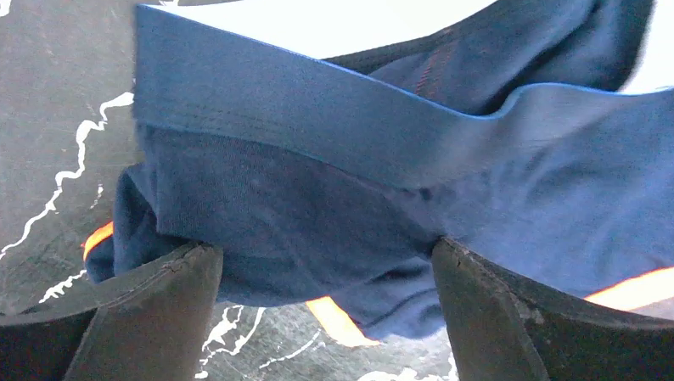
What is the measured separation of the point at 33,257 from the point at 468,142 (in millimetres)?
190

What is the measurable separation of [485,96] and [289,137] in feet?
0.243

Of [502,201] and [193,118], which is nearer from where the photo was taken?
[193,118]

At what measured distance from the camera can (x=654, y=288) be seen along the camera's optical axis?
0.194 metres

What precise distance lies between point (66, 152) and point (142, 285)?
87mm

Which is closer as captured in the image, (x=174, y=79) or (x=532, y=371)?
(x=532, y=371)

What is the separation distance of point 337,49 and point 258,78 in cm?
3.2

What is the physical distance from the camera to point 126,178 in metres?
0.140

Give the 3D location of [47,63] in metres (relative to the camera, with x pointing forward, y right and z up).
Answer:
(0.128, -0.103, 0.045)

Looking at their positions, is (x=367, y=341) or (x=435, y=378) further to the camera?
(x=435, y=378)

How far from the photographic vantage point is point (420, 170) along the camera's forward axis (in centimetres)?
13.8

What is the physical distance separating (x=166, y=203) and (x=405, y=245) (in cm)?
9.2

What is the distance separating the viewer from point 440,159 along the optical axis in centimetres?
13.7

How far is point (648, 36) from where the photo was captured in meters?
0.134

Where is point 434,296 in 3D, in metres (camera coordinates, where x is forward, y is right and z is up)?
(0.167, 0.045, -0.049)

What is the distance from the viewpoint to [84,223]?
0.507 ft

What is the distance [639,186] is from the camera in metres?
0.155

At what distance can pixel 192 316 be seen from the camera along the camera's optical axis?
0.378 feet

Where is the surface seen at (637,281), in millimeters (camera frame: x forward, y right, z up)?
(189, 157, -47)

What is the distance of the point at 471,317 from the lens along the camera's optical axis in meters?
0.107

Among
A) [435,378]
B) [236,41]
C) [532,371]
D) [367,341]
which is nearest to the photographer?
[532,371]

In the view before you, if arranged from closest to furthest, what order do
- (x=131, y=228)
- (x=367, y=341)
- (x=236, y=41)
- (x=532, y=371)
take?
1. (x=532, y=371)
2. (x=236, y=41)
3. (x=131, y=228)
4. (x=367, y=341)

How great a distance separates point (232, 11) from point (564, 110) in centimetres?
12.4
